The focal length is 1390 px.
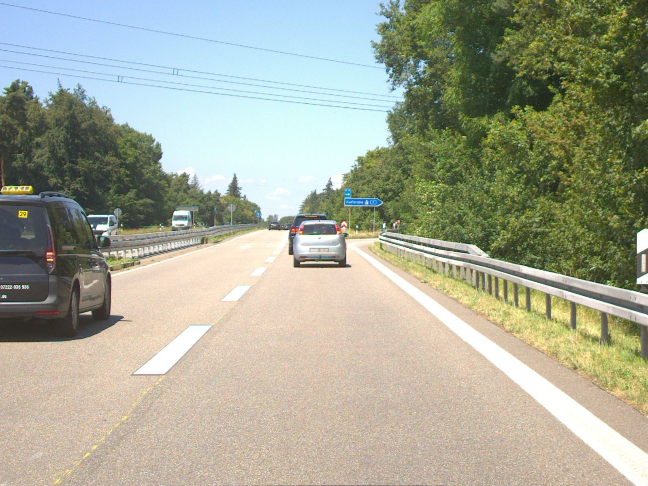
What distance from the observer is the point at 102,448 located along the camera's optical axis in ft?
30.9

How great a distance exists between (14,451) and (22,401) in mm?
2711

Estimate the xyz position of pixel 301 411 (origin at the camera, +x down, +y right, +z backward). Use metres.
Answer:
(1.37, -0.19, -11.34)

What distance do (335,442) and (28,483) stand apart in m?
2.41

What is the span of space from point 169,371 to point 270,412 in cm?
341

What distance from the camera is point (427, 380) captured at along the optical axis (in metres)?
13.6

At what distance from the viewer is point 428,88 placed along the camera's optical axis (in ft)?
228

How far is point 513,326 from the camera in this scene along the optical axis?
67.1 ft

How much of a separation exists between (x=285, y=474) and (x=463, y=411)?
3.22m

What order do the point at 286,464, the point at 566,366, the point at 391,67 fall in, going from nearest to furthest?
the point at 286,464 → the point at 566,366 → the point at 391,67

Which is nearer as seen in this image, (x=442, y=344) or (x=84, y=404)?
(x=84, y=404)

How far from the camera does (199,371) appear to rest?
1447 centimetres

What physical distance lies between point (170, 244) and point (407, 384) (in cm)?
5112

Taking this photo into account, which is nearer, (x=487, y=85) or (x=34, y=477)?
(x=34, y=477)

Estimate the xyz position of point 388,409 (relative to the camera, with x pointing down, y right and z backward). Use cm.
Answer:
(137, 53, -1148)

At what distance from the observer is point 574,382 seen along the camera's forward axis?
13.5 metres

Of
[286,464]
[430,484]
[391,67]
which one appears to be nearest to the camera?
[430,484]

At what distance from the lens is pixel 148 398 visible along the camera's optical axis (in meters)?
12.2

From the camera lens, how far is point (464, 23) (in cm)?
4937

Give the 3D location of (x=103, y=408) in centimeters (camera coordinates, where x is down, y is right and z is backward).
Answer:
(136, -183, -1153)

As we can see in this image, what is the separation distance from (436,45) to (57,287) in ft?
118

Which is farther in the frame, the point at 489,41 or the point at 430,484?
the point at 489,41

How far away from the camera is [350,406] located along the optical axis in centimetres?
1171
